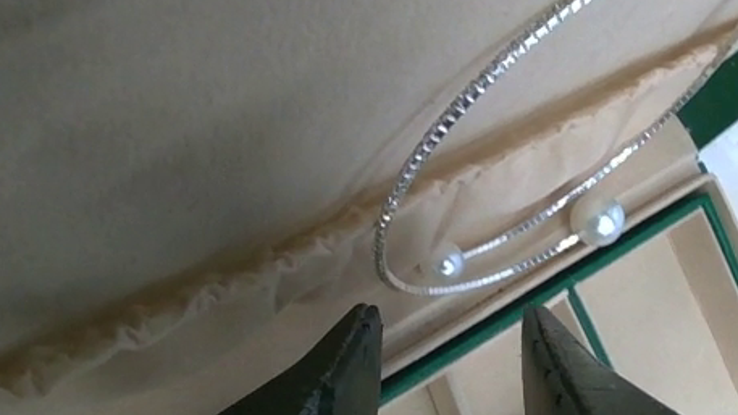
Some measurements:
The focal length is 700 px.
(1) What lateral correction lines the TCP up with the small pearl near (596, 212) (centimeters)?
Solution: right: 4.1 centimetres
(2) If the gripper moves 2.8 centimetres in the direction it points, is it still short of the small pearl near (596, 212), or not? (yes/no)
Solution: yes
